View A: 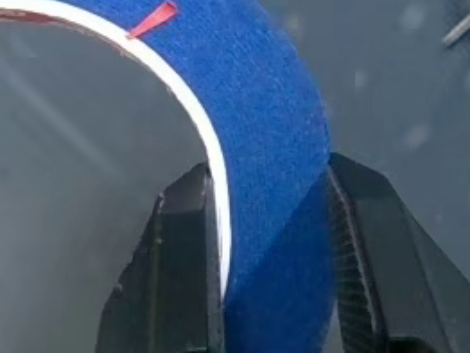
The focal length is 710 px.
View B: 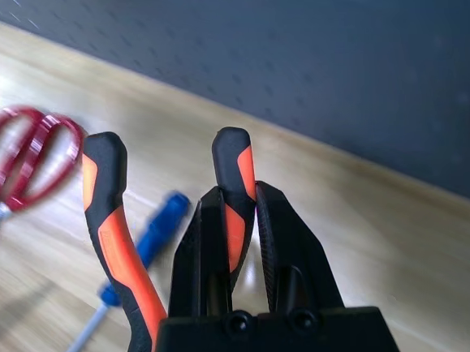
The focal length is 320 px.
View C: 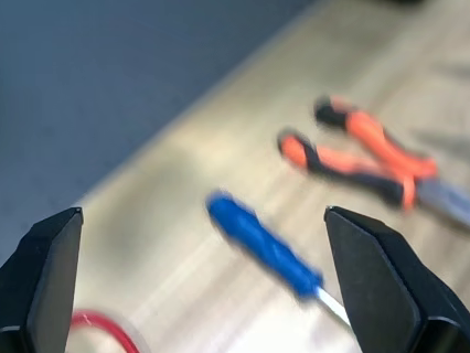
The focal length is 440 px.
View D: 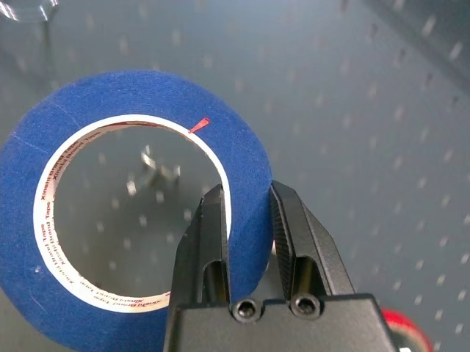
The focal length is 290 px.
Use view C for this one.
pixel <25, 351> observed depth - 8cm
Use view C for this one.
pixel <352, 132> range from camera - 34cm
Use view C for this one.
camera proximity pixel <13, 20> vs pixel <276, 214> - pixel <13, 20>
